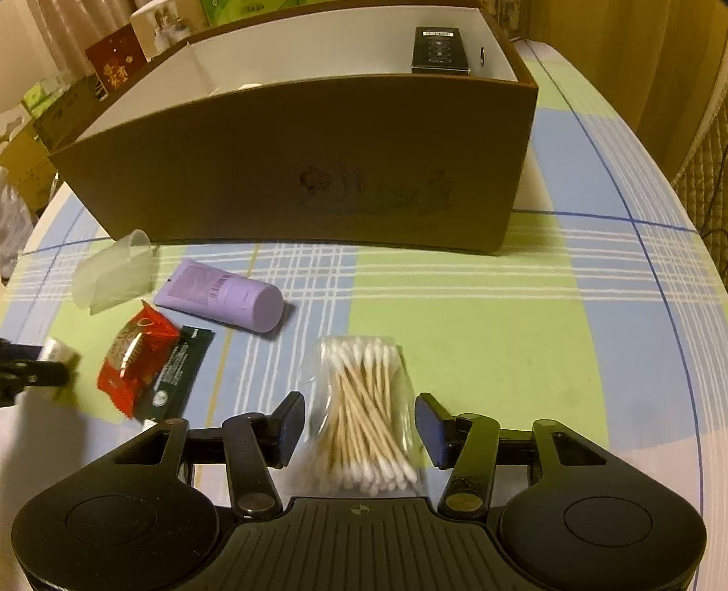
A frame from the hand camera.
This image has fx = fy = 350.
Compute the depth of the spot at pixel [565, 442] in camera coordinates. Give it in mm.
Close to 73 millimeters.
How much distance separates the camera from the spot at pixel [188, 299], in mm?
It's about 194 millimeters away.
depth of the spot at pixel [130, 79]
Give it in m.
I'd estimate 0.232 meters.
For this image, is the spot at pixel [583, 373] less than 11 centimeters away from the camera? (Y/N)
N
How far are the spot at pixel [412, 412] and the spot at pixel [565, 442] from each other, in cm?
It's about 8.0 centimeters.
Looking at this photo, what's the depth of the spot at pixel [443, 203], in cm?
Estimated at 17.7 centimeters.
